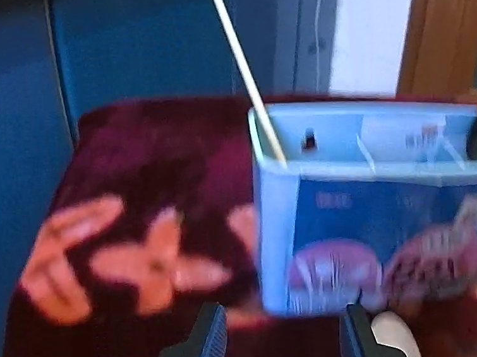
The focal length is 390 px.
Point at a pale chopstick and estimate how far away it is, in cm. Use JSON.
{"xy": [240, 61], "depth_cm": 20.8}
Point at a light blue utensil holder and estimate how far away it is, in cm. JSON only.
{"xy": [381, 212], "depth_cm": 18.4}
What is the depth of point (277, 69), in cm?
113.0
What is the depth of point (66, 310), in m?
0.240
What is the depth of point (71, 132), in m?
0.530
